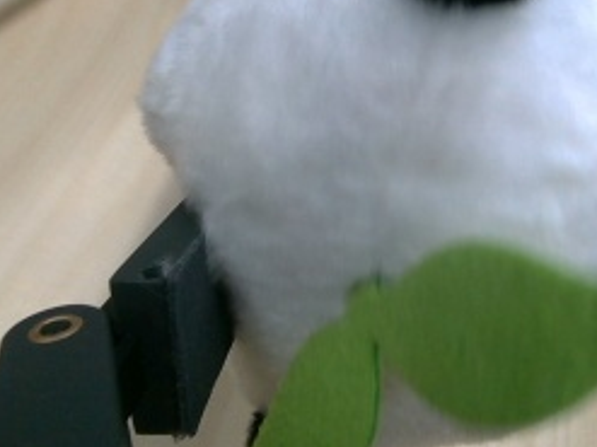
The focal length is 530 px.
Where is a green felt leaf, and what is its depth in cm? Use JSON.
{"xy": [320, 426], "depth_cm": 7.2}
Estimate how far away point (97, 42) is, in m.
0.30
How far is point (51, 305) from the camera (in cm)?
21.0
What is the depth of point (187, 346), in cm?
7.3
